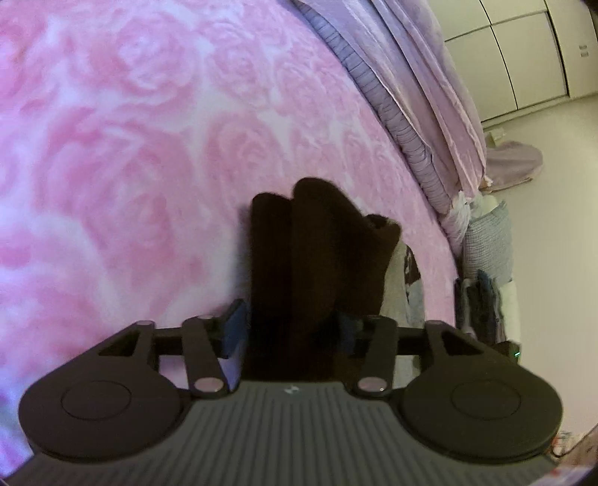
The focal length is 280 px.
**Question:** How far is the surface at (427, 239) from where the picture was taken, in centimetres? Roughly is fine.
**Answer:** Approximately 71cm

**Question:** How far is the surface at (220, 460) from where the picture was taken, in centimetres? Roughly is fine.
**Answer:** Approximately 4cm

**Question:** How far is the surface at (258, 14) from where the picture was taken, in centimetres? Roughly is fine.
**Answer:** Approximately 33cm

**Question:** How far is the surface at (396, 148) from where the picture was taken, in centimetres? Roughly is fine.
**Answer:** Approximately 70cm

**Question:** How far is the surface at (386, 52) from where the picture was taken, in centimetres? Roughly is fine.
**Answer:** Approximately 51cm

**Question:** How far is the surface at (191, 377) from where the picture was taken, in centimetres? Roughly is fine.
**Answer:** Approximately 6cm

